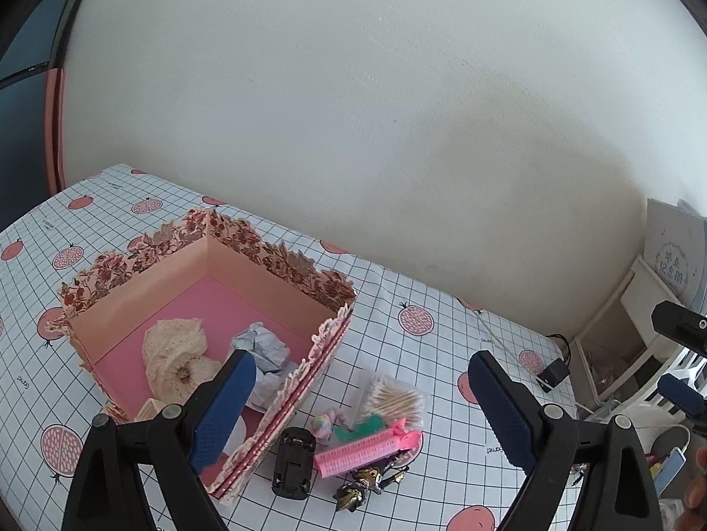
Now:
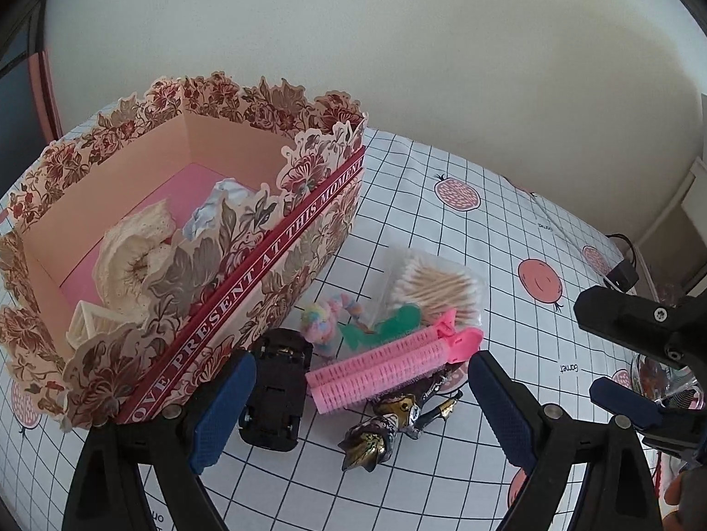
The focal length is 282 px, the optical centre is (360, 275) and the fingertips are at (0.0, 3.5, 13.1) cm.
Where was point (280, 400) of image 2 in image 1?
[297, 471]
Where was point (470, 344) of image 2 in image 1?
[413, 440]
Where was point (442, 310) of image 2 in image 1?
[397, 416]
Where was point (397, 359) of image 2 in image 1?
[368, 448]
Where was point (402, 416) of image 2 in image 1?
[371, 480]
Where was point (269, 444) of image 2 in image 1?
[292, 496]
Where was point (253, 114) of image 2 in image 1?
[270, 262]
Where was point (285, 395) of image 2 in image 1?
[301, 468]
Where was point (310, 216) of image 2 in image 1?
[319, 364]
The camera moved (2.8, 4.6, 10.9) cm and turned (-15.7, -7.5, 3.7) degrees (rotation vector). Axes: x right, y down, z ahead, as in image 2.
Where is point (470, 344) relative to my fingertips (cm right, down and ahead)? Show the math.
Same point in image 1: (413, 440)
Lens distortion: too large to triangulate
Depth ≈ 15.9 cm
Right of the camera ≈ 6.7 cm
Down from the camera ≈ 4.2 cm
Offset = (right, down, depth) - fingertips = (6.7, 4.2, 15.9) - (0.0, 3.5, 13.1) = (6.7, 0.7, 2.8) cm
Is that point where the fingertips would close? no
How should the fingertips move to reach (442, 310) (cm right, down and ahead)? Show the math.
Same point in image 1: (397, 416)
Lens distortion: too large to triangulate
Depth ≈ 18.8 cm
Right of the camera = (x - centre x) · depth / focal length = (442 - 360) · 18.8 / 282 = 5.5 cm
Down from the camera = (y - centre y) · depth / focal length = (310 - 275) · 18.8 / 282 = 2.3 cm
Offset = (right, down, depth) - fingertips = (5.5, 2.3, 18.8) - (0.0, 3.5, 13.1) = (5.5, -1.2, 5.7) cm
Is that point where the fingertips would close? no
